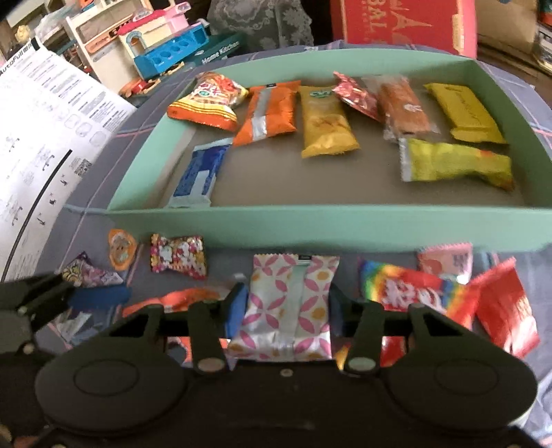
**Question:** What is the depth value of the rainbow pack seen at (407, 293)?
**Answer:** 129 millimeters

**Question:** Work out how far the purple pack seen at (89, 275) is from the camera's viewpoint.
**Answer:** 196 millimeters

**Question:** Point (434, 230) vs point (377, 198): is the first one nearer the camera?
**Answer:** Yes

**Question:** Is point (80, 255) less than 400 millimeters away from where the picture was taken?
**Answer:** Yes

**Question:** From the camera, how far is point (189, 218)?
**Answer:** 166 millimeters

